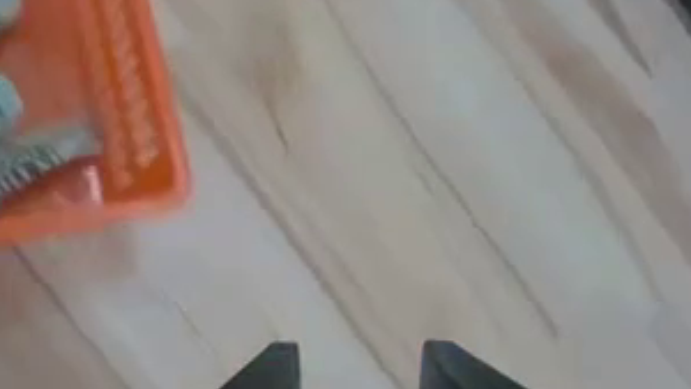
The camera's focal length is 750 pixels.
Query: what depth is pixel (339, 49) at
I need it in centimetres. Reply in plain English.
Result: Pixel (339, 49) lies at roughly 30.6 centimetres from the camera.
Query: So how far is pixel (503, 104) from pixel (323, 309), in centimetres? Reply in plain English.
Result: Pixel (503, 104) and pixel (323, 309) are 12.4 centimetres apart.
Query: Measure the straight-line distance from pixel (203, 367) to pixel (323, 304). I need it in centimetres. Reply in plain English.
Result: Going straight from pixel (203, 367) to pixel (323, 304) covers 5.0 centimetres.
